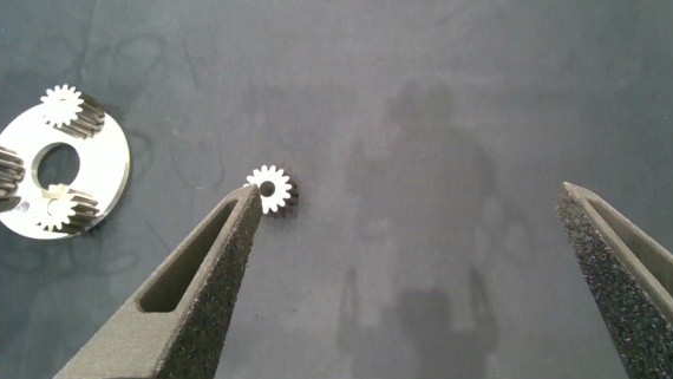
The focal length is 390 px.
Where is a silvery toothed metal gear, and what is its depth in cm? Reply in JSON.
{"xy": [73, 111], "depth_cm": 34.2}
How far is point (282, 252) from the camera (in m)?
0.34
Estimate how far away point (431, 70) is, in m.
0.36
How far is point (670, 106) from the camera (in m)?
0.34
